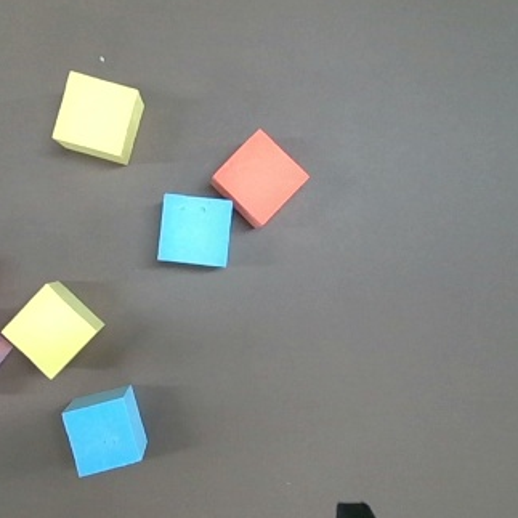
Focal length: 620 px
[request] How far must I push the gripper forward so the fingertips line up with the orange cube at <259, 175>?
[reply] Around 39.2 centimeters forward.
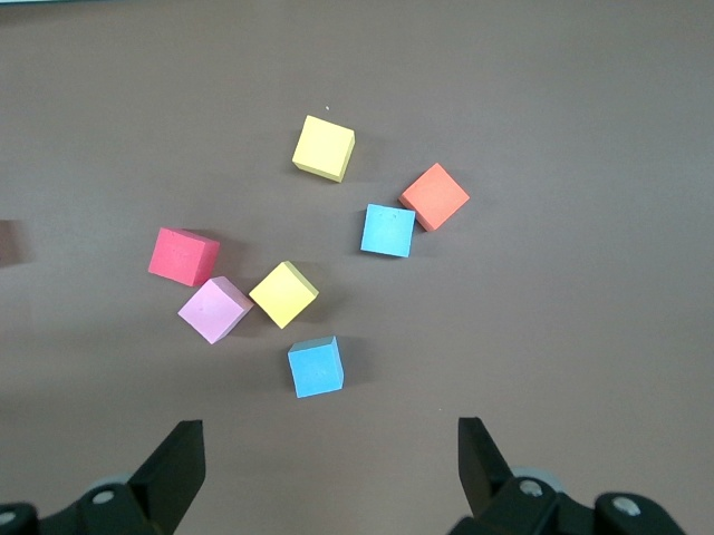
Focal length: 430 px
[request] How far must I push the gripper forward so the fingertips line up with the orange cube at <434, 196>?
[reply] Around 39.0 centimeters forward.
